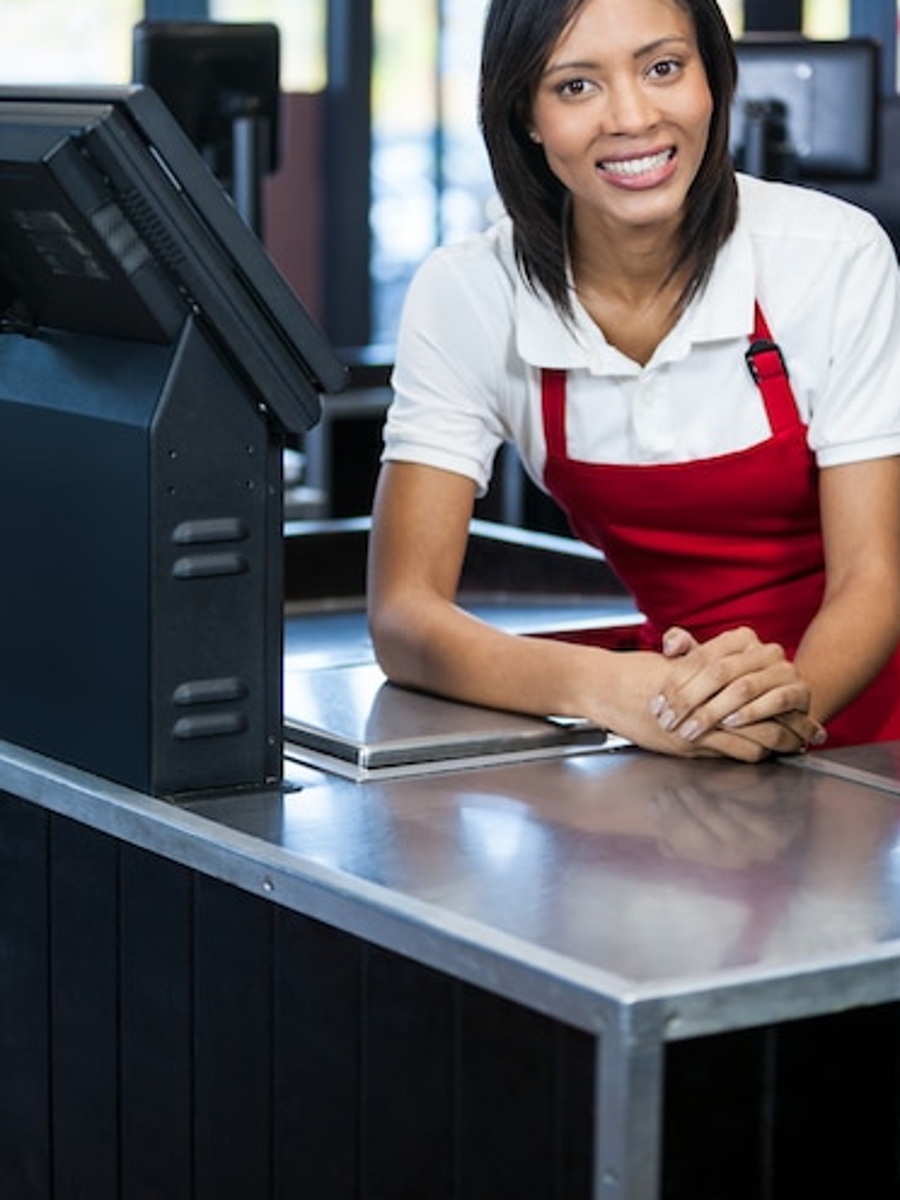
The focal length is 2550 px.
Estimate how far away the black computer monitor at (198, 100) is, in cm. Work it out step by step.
Edge pixels: (222, 22), (223, 180)
Real span ≈ 29.6 cm
Apparent span = √((223 - 222)² + (180 - 22)²) = 158 px
Depth = focal length × real span / apparent span = 2550 × 29.6 / 158 = 477.7 cm
